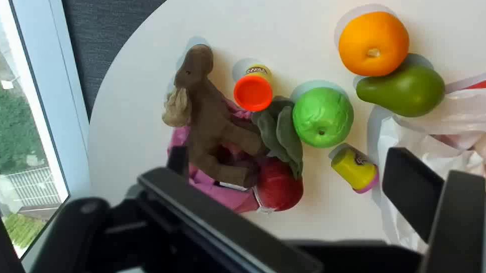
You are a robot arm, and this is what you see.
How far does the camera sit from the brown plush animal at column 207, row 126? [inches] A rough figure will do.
20 inches.
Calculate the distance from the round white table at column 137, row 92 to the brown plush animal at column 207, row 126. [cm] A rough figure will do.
15 centimetres.
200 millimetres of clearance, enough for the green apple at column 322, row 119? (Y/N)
Y.
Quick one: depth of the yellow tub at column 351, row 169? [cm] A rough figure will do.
53 centimetres.
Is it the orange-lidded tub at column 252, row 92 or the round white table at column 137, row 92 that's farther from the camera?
The round white table.
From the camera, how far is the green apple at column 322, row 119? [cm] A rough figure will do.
46 centimetres.
